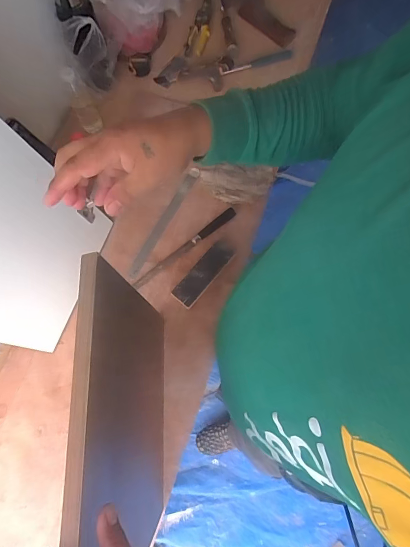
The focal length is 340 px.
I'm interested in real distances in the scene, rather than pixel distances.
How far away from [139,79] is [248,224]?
0.55 metres

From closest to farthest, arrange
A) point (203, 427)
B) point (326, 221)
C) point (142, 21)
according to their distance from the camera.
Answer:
point (326, 221) → point (142, 21) → point (203, 427)

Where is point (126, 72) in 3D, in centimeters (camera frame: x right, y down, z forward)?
(-22.8, -58.3, 97.9)

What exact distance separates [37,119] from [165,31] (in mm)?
446

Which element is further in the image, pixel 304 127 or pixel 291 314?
pixel 304 127

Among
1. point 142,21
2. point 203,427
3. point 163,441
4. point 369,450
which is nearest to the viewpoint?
point 369,450

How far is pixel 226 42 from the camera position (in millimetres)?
972

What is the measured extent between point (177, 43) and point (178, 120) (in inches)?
34.14

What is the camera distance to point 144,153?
30.9 cm

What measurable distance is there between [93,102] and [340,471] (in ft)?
3.17

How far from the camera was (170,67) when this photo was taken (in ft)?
3.13

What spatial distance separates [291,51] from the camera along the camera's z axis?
987 millimetres

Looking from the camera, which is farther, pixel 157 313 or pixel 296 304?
pixel 157 313

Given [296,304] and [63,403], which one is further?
[63,403]

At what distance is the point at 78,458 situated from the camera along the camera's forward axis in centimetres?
29.9

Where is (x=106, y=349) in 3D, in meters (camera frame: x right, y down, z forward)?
(-0.215, 0.166, 0.733)

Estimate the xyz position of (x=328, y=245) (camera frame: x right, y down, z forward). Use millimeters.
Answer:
(89, -20, 243)

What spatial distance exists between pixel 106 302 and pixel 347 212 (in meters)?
0.60

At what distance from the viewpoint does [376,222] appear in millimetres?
212

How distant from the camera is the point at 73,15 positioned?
2.487 feet

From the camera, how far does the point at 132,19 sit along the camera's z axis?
880mm

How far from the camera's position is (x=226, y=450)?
4.073 feet

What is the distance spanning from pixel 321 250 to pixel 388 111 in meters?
0.10
